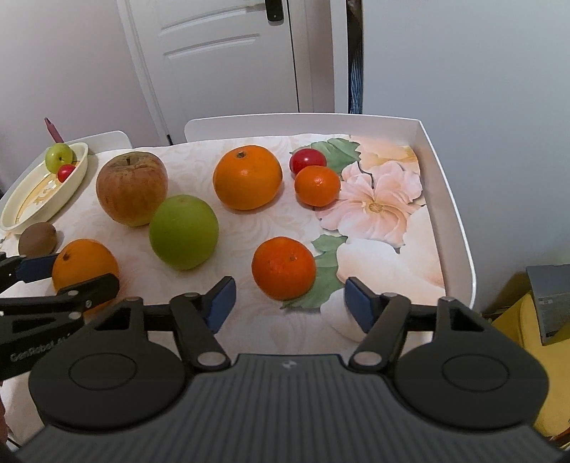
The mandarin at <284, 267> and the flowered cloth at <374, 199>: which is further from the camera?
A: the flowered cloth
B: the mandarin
A

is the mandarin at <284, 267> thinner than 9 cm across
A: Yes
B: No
A

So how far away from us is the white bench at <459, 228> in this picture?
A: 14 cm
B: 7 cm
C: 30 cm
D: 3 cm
A

